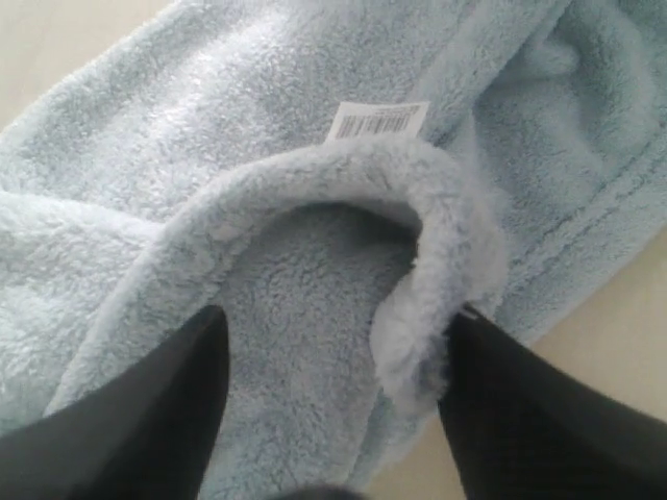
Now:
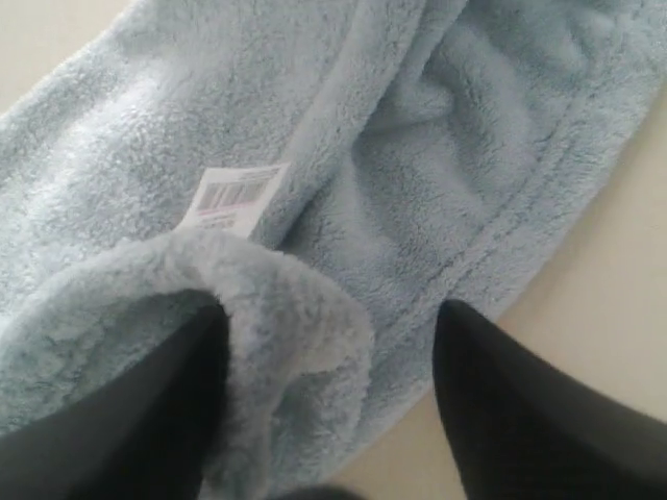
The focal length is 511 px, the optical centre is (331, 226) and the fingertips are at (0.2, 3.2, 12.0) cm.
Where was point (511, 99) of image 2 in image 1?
[638, 63]
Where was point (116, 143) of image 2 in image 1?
[247, 71]
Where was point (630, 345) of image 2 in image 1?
out of view
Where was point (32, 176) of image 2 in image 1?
[152, 100]
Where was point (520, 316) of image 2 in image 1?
[632, 277]
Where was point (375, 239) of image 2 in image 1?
[491, 189]
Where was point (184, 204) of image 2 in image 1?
[308, 138]
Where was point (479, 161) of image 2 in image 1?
[604, 121]
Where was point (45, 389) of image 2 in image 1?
[193, 288]
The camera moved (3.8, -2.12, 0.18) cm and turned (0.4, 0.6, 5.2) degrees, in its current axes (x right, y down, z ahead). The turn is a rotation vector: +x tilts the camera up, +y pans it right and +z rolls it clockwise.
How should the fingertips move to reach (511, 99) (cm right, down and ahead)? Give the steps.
Same point in image 1: (638, 63)
Lens distortion: small
Without the rotation = (638, 63) rotated by (-0.4, -0.6, -5.2) degrees = (614, 41)
Disparity in x = 614 − 511 = 103 px
Pixels from centre = 614 − 331 = 283 px
Depth = (focal length × move right − pixels from centre × move ahead) / disparity = (511 × 3.8 − 283 × 0.18) / 103 = (1941.8 − 50.94) / 103 = 1890.86 / 103 = 18.4 cm
Right of the camera = (x − centre x) × depth / focal length = (511 − 331) × 18.4 / 511 = 6.5 cm
Down from the camera = (y − centre y) × depth / focal length = (99 − 226) × 18.4 / 511 = -4.6 cm
Offset = (right, down, depth) − fingertips = (6.5, -4.6, 18.4) − (0.2, 3.2, 12.0) = (6.3, -7.8, 6.4) cm
Would the fingertips close on that exact spot? no
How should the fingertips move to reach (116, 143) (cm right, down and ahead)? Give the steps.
Same point in image 1: (247, 71)
Lens distortion: small
Without the rotation = (247, 71) rotated by (-0.4, -0.6, -5.2) degrees = (228, 83)
Disparity in x = 228 − 116 = 112 px
Pixels from centre = 228 − 331 = -103 px
Depth = (focal length × move right − pixels from centre × move ahead) / disparity = (511 × 3.8 − (-103) × 0.18) / 112 = (1941.8 − (-18.54)) / 112 = 1960.34 / 112 = 17.5 cm
Right of the camera = (x − centre x) × depth / focal length = (116 − 331) × 17.5 / 511 = -7.4 cm
Down from the camera = (y − centre y) × depth / focal length = (143 − 226) × 17.5 / 511 = -2.8 cm
Offset = (right, down, depth) − fingertips = (-7.4, -2.8, 17.5) − (0.2, 3.2, 12.0) = (-7.6, -6.0, 5.5) cm
Would the fingertips close on that exact spot? no
